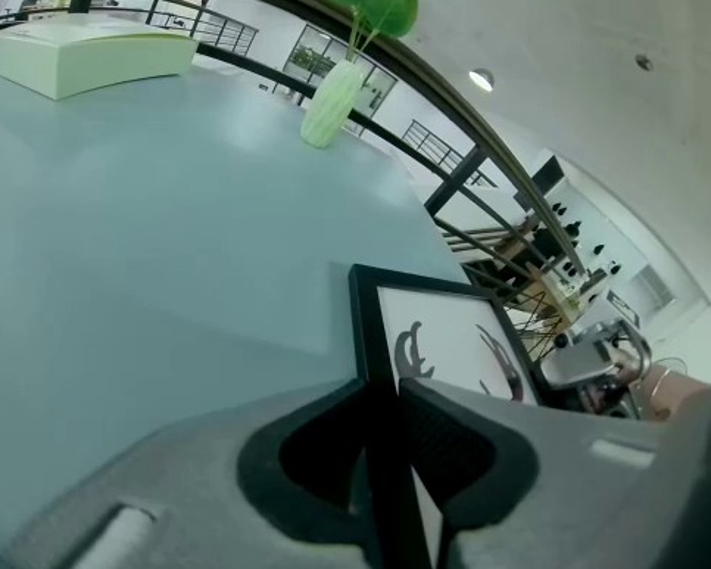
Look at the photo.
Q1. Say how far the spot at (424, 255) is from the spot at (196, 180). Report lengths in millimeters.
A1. 235 mm

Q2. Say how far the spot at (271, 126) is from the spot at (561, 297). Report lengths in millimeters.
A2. 1590 mm

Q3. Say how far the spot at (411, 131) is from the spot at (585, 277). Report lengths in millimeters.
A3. 5502 mm

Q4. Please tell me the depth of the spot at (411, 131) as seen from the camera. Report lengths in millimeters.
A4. 4907 mm

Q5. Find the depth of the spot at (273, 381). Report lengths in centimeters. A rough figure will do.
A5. 9 cm

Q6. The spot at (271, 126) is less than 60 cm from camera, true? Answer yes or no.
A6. yes

